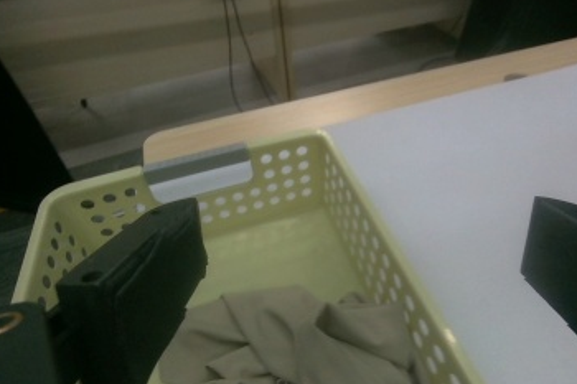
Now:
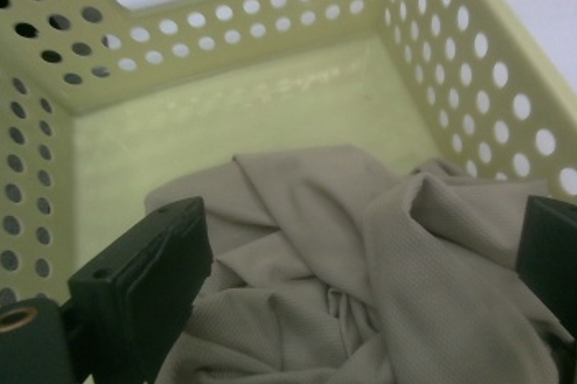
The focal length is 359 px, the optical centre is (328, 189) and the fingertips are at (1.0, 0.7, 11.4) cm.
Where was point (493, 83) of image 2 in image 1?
[374, 246]
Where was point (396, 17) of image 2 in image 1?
[329, 200]
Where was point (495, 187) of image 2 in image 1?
[372, 308]
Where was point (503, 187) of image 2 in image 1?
[377, 308]
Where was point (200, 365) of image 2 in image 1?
out of view
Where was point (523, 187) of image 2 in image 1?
[390, 308]
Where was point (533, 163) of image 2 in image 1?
[396, 293]
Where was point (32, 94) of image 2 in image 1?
[77, 245]
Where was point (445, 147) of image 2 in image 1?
[364, 284]
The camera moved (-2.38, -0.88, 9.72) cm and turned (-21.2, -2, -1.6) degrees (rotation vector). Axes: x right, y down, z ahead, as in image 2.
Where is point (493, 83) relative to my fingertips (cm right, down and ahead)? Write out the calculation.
Match in image 1: (374, 246)
Lens distortion: small
Corrected for the turn = (374, 246) rotated by (21.2, 2, 1.6) degrees = (388, 113)
Parallax in x = 388 - 493 = -105 px
Pixels from centre = 388 - 328 = 60 px
Depth = (focal length × move right - pixels from centre × move ahead) / parallax = (359 × (-2.38) - 60 × 9.72) / (-105) = (-854.42 - 583.2) / (-105) = -1437.62 / (-105) = 13.7 cm
Right of the camera = (x - centre x) × depth / focal length = (493 - 328) × 13.7 / 359 = 6.3 cm
Down from the camera = (y - centre y) × depth / focal length = (83 - 189) × 13.7 / 359 = -4.0 cm
Offset = (right, down, depth) - fingertips = (6.3, -4.0, 13.7) - (1.0, 0.7, 11.4) = (5.3, -4.7, 2.3) cm
Would the fingertips close on that exact spot? no
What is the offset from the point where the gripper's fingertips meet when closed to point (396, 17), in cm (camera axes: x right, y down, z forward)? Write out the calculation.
Match in image 1: (329, 200)
Lens distortion: small
Corrected for the turn = (329, 200) rotated by (21.2, 2, 1.6) degrees = (344, 62)
Parallax in x = 344 - 396 = -52 px
Pixels from centre = 344 - 328 = 16 px
Depth = (focal length × move right - pixels from centre × move ahead) / parallax = (359 × (-2.38) - 16 × 9.72) / (-52) = (-854.42 - 155.52) / (-52) = -1009.94 / (-52) = 19.4 cm
Right of the camera = (x - centre x) × depth / focal length = (396 - 328) × 19.4 / 359 = 3.7 cm
Down from the camera = (y - centre y) × depth / focal length = (17 - 189) × 19.4 / 359 = -9.3 cm
Offset = (right, down, depth) - fingertips = (3.7, -9.3, 19.4) - (1.0, 0.7, 11.4) = (2.7, -10.0, 8.0) cm
Would the fingertips close on that exact spot? no
